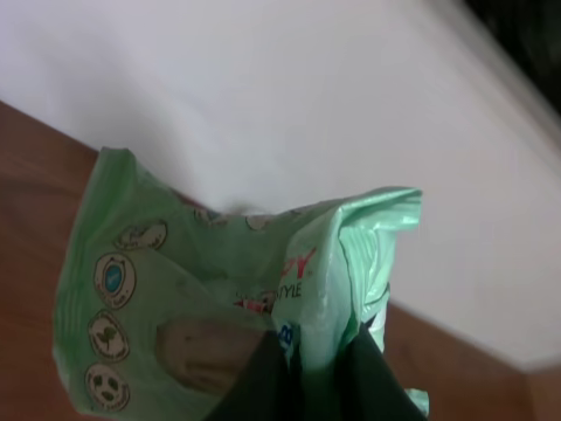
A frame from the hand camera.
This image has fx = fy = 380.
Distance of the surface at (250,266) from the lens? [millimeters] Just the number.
110
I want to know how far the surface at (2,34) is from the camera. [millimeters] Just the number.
371
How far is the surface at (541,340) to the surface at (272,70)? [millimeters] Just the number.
813
